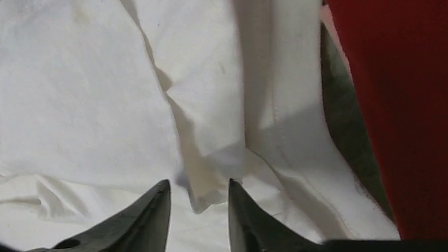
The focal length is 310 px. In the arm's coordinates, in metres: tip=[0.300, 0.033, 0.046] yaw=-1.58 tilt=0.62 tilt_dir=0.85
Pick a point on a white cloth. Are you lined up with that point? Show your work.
White cloth: pixel (126, 77)
Spot straight below the gripper: (212, 174)
Gap right in the image ≈ -0.058 m
Gap up in the image ≈ 0.041 m
Image right, in the arm's axes = (cos(yaw), sin(yaw)) = (cos(-1.58), sin(-1.58)) = (-0.009, -1.000)
Image up, in the arm's axes = (-sin(yaw), cos(yaw)) = (1.000, -0.009)
Move = gap right * image right + gap up * image up = -0.058 * (-0.009, -1.000) + 0.041 * (1.000, -0.009) = (0.042, 0.058) m
Goal = tip + move = (0.300, 0.033) + (0.042, 0.058) = (0.342, 0.091) m
Distance to move = sqrt(0.042^2 + 0.058^2) = 0.072 m
Lined up (within 0.02 m)? 0.072 >= 0.02, so no
